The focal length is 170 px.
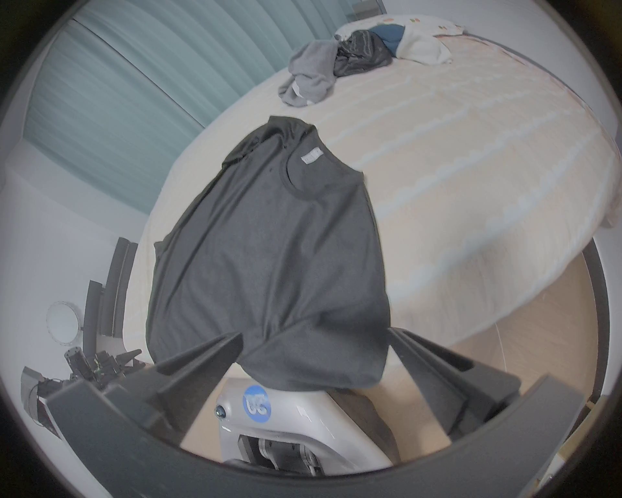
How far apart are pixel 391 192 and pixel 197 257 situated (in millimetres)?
343

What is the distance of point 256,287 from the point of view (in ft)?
0.666

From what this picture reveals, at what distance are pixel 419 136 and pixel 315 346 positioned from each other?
0.899 feet

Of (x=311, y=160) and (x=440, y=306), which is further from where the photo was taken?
(x=311, y=160)

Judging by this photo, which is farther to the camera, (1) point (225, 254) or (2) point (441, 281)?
(1) point (225, 254)

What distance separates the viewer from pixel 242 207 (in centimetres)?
27.2

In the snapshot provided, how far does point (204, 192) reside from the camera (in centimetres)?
36.4

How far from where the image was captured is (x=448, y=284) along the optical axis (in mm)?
114

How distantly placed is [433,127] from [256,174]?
292 millimetres

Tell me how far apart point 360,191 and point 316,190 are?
0.057 meters

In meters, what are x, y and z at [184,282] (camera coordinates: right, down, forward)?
(-0.255, 0.068, 0.288)

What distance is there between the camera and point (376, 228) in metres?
0.159

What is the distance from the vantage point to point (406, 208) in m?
0.151

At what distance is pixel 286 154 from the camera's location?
0.269 m

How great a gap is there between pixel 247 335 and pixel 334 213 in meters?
0.174

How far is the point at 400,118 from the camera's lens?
19.1 centimetres

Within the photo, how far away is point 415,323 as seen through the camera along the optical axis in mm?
119

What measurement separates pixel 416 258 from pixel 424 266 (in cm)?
1.0

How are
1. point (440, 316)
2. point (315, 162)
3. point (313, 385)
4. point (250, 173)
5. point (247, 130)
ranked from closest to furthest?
point (440, 316)
point (313, 385)
point (315, 162)
point (250, 173)
point (247, 130)

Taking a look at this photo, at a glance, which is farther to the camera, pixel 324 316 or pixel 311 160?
pixel 311 160

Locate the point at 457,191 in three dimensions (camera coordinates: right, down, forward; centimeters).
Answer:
(14.8, -5.8, 12.9)

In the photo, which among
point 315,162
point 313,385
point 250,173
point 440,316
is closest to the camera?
point 440,316

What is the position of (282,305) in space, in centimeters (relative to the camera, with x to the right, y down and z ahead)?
(-2.9, 6.0, 17.1)
